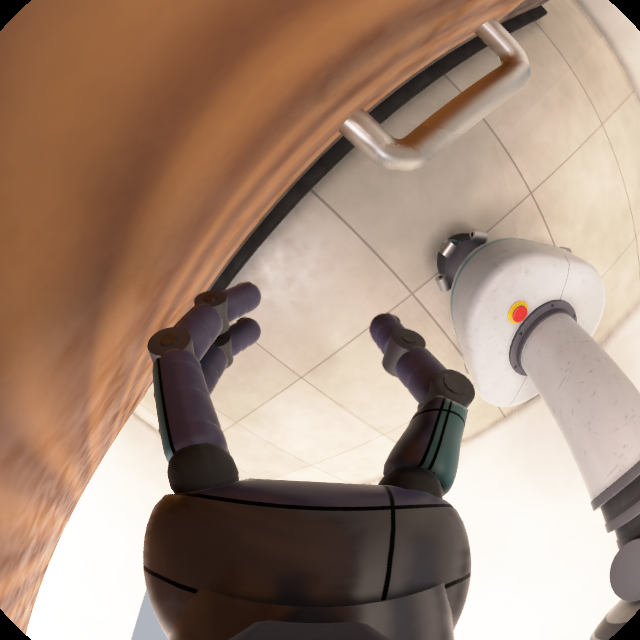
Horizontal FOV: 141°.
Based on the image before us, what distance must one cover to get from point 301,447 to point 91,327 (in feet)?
3.893

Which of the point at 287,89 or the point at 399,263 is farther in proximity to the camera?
the point at 399,263

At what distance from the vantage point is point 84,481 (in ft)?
0.649

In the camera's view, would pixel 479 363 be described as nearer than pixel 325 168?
Yes

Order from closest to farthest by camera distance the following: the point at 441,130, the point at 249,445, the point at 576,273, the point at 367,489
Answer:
the point at 367,489 → the point at 441,130 → the point at 576,273 → the point at 249,445

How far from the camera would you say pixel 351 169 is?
1.701 feet

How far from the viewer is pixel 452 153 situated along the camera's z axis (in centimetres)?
46.2

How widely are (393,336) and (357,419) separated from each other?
95.2 centimetres

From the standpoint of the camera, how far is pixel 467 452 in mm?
934

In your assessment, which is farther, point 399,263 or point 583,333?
point 399,263

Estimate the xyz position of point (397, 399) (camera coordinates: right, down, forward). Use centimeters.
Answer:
(27.6, 28.3, 86.9)

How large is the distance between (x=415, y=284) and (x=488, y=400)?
34.8cm

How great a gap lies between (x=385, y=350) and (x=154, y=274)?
9.7 centimetres

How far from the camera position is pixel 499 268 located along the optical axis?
355 mm

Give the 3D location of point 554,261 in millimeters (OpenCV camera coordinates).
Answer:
(415, -103, 319)

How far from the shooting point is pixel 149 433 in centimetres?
119.8

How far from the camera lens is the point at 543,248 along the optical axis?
34.7 centimetres

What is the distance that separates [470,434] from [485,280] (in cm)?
92.3

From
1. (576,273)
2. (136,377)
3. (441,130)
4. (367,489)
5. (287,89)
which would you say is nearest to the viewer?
(367,489)

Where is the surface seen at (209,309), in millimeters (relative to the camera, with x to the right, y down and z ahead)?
(-32, -3, 70)

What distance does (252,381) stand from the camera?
2.938 feet

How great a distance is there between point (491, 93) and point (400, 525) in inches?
5.92

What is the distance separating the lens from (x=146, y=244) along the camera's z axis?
2.66 inches
